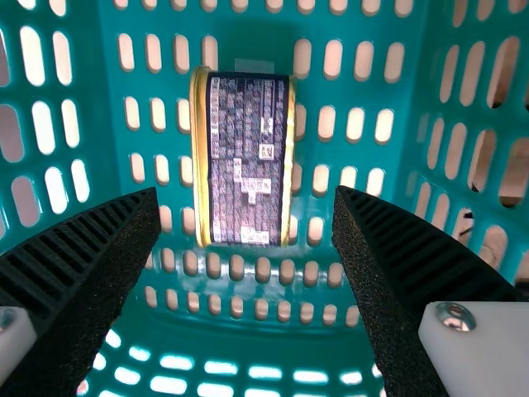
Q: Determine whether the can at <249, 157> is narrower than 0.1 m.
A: Yes.
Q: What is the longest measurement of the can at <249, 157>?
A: 0.089 m.
